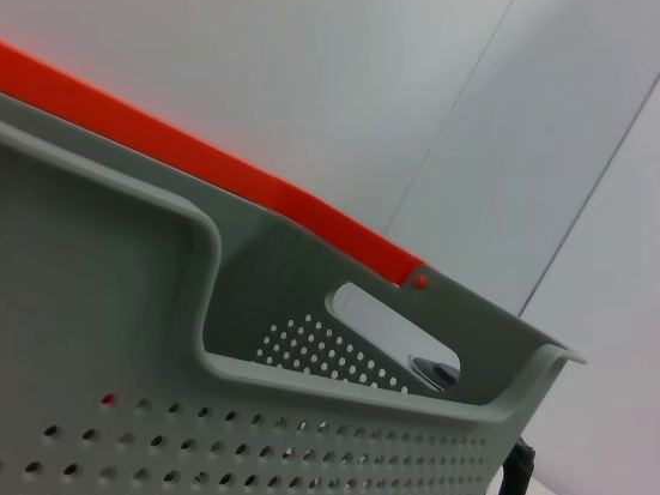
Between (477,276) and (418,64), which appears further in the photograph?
(477,276)

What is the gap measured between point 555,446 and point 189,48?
695mm

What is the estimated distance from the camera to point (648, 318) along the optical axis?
870 mm

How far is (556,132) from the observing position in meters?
0.790

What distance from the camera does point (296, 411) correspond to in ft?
0.732

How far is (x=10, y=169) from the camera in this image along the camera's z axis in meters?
0.137

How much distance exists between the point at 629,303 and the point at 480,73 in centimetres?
39.1

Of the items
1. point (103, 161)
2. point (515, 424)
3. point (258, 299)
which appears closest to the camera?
point (515, 424)

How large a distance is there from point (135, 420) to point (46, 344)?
0.036 m

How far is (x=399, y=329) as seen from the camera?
0.749 meters

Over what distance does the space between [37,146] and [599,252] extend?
0.864 meters

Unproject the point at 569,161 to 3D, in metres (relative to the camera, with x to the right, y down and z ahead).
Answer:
(0.272, -0.098, 0.840)

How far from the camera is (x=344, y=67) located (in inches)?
20.97

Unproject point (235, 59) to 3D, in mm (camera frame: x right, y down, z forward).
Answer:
(-61, -121, 466)

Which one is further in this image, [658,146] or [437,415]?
[658,146]

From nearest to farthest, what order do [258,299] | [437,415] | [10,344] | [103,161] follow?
[10,344] < [437,415] < [103,161] < [258,299]

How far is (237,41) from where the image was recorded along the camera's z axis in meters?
0.462

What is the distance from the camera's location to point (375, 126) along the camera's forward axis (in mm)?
586

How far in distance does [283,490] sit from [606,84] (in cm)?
70.8

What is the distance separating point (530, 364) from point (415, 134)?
0.333m

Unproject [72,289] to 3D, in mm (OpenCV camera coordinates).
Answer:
(-55, 9, 157)

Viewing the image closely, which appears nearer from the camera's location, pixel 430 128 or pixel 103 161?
pixel 103 161

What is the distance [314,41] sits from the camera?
19.81 inches
